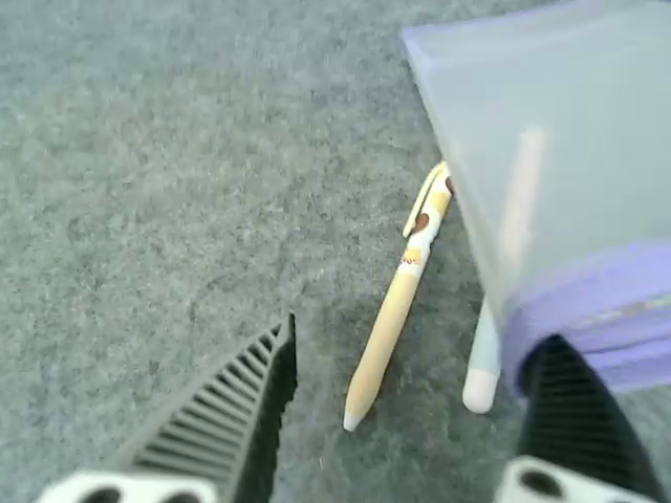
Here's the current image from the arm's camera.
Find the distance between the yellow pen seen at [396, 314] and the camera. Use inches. 7.9 inches.
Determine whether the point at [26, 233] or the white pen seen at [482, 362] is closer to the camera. The white pen seen at [482, 362].
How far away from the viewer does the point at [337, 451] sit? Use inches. 7.2 inches.
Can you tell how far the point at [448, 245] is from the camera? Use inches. 8.7 inches.
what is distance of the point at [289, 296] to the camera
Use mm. 214 millimetres.
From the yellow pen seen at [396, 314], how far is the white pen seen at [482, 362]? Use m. 0.038 metres.
